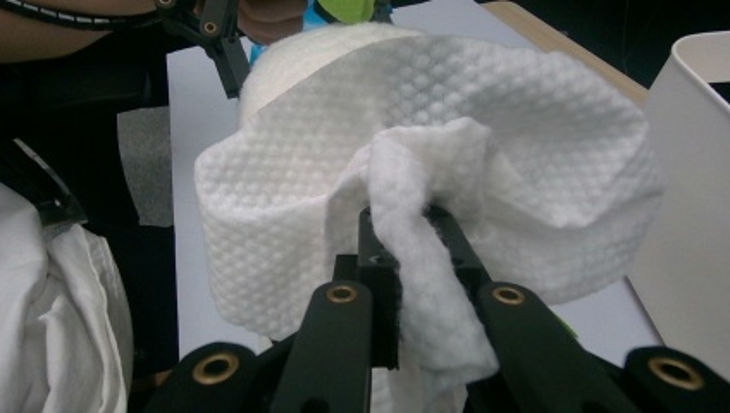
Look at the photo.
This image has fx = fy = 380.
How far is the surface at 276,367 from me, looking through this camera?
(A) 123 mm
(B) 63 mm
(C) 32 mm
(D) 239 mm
B
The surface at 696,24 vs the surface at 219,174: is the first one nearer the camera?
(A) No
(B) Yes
A
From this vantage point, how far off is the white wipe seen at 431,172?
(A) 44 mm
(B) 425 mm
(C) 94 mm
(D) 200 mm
C
